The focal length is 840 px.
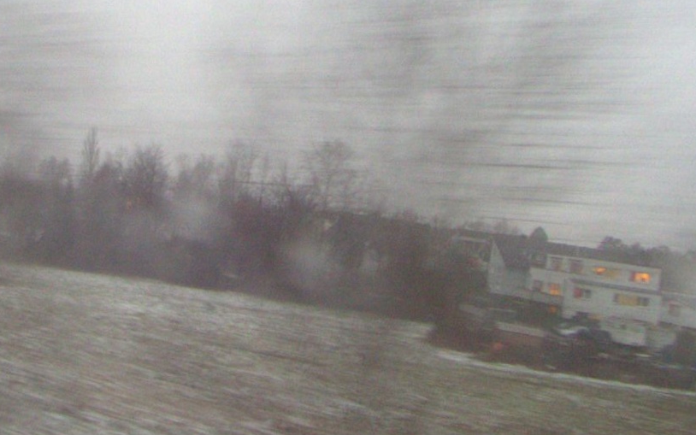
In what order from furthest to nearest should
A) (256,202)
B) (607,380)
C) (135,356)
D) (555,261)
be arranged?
(555,261), (135,356), (256,202), (607,380)

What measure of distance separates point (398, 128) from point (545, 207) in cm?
207

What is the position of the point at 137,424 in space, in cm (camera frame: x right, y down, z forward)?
(-737, 700, 2852)

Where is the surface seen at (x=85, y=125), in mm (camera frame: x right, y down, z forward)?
(-2301, -785, 7211)

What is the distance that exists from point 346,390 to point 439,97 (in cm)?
302

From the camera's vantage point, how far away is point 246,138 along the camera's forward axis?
10964 millimetres

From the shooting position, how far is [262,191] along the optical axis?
991 centimetres

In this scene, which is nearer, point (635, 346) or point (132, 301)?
point (132, 301)

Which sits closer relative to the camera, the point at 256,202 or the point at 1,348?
the point at 1,348

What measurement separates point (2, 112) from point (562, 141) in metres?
6.14

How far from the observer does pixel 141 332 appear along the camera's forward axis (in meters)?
9.04

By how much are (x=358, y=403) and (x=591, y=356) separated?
2702 millimetres

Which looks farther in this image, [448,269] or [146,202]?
[448,269]

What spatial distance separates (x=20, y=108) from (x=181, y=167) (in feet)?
5.14

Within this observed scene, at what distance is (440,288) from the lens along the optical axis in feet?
30.8

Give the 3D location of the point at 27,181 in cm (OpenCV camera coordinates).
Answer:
(-292, -32, 739)

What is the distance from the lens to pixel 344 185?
7.83 m

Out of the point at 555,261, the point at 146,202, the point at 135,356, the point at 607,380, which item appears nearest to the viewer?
the point at 146,202

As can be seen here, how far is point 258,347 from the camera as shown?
26.4ft

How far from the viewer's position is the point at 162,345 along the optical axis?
344 inches

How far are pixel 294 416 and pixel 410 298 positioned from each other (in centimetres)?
180

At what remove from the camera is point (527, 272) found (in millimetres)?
9950

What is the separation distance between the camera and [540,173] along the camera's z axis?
31.3 feet
